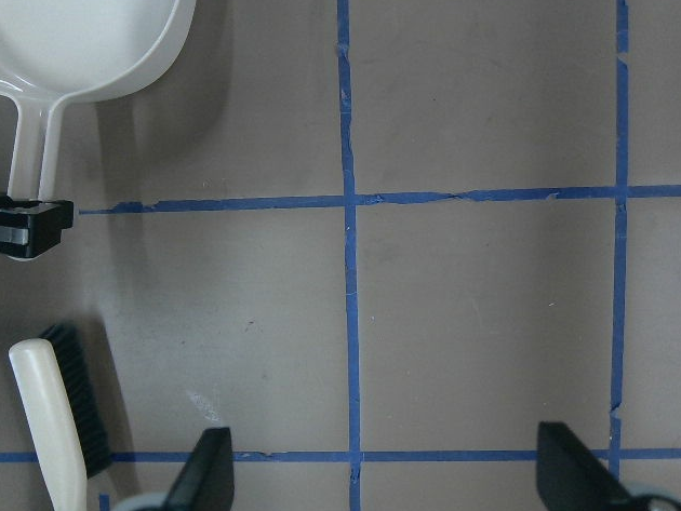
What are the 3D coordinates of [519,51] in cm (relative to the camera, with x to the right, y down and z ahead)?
(15.3, -17.5, 42.9)

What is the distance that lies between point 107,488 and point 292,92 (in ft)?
1.369

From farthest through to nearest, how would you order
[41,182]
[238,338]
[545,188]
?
[238,338]
[545,188]
[41,182]

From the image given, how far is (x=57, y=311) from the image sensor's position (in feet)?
1.561

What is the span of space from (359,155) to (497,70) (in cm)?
13.8

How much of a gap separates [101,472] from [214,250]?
247mm

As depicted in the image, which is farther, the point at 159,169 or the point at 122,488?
the point at 122,488

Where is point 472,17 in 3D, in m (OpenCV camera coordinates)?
(0.113, -0.203, 0.428)

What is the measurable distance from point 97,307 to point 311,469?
0.830ft

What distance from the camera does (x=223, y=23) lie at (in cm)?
44.2

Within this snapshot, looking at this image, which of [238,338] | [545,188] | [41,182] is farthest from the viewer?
[238,338]

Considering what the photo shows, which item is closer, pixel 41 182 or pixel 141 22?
pixel 41 182

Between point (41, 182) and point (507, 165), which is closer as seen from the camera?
point (41, 182)

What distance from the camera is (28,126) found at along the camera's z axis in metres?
0.398

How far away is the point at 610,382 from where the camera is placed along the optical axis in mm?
452

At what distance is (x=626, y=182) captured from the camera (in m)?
0.434

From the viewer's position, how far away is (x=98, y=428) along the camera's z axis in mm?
476

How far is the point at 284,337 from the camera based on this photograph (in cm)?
46.5

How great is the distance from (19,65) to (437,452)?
1.714 ft

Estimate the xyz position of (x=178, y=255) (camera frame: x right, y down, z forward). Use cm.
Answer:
(-14.9, 0.0, 46.4)

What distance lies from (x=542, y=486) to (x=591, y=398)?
361 millimetres

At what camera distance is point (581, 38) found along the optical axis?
42.5 centimetres

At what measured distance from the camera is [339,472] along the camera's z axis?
474 mm
